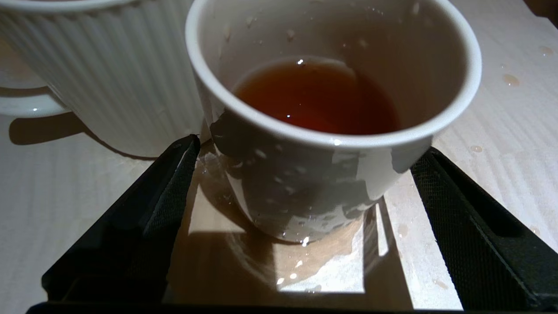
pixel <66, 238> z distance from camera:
15.2cm
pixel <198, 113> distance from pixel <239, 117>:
10.6cm
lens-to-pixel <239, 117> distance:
6.5cm
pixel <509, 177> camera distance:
18.4cm
